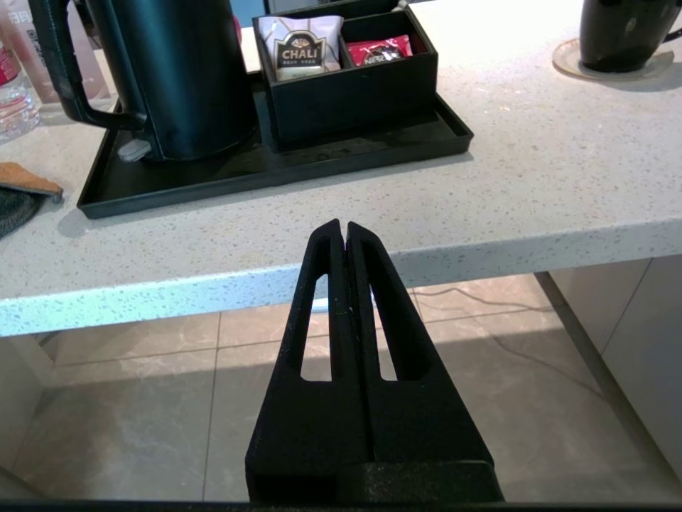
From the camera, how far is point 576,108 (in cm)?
49.3

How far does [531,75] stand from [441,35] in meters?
0.173

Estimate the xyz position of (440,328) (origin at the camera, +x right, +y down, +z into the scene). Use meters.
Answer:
(0.280, 0.209, 1.347)

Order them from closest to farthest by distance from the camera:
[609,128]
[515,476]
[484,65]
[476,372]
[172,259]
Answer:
[172,259] → [609,128] → [484,65] → [515,476] → [476,372]

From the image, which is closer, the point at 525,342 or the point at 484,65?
the point at 484,65

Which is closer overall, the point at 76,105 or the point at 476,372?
the point at 76,105

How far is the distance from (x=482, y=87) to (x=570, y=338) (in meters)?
0.984

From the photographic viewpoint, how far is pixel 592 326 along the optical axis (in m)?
1.201

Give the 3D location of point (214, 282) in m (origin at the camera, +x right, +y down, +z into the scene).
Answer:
(-0.099, 0.021, 0.350)

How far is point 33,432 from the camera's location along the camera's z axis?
1183mm

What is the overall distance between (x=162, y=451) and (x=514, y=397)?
0.908 metres

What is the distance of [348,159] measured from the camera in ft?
1.393

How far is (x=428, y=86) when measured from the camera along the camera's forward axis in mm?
484

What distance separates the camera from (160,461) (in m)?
1.118

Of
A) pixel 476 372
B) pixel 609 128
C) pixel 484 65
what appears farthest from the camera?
pixel 476 372

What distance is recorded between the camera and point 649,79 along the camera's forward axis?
52.7 centimetres

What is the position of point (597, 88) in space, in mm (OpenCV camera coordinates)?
(276, -181, 522)

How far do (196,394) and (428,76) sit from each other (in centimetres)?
107.1

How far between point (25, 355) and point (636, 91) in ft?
4.812

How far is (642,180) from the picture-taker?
0.400m

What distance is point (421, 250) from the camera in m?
0.356

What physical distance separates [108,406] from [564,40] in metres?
1.317
